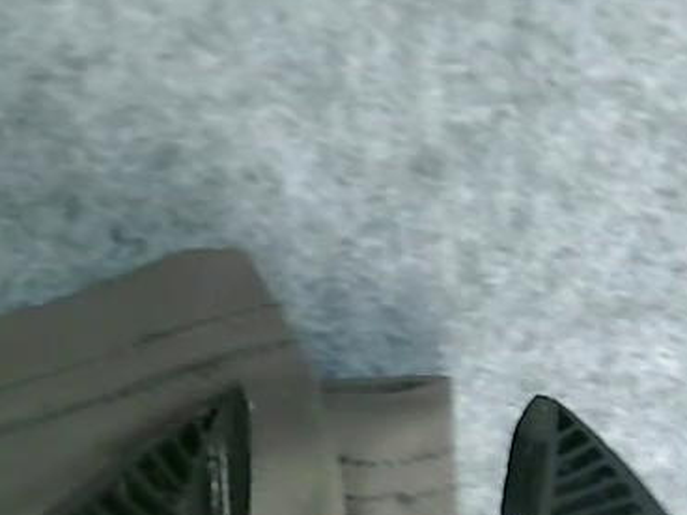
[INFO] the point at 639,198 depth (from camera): 144 mm
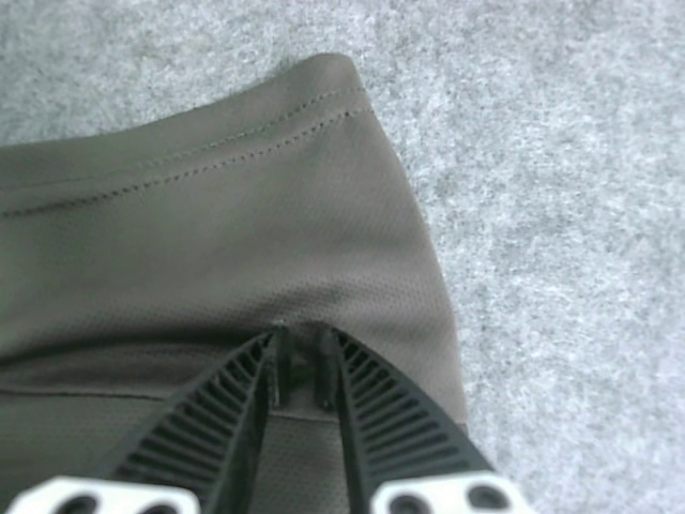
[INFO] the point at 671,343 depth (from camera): 130 mm
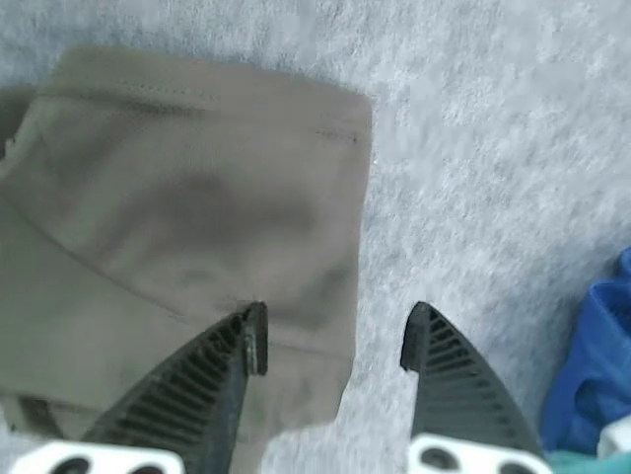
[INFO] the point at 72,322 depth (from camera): 156 mm
